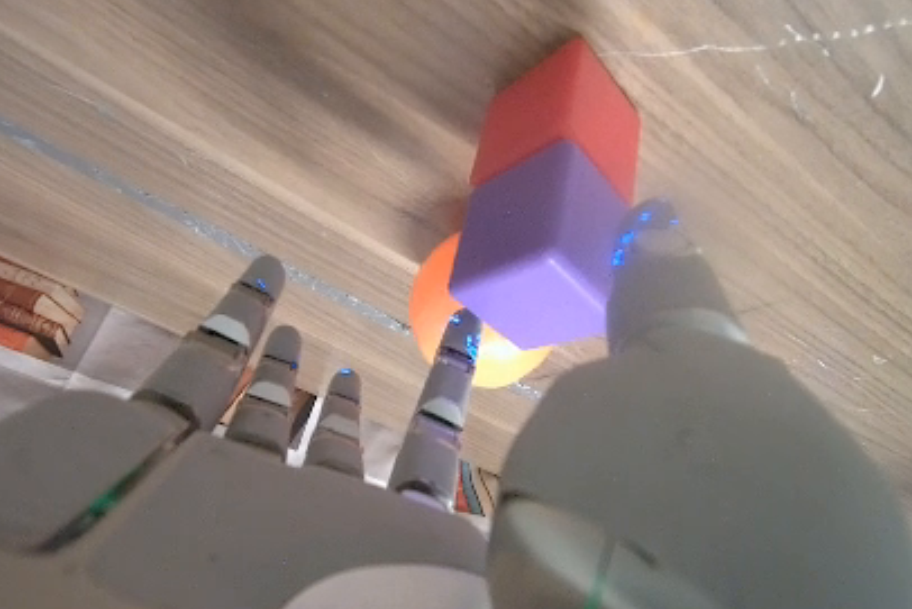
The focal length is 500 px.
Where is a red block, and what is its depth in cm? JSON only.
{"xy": [567, 104], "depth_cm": 14.9}
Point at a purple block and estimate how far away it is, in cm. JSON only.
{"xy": [542, 219], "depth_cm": 13.6}
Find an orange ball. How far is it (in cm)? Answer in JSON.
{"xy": [497, 374], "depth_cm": 23.8}
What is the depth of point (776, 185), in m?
0.19
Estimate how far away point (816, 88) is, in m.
0.16
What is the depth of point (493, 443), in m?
0.58
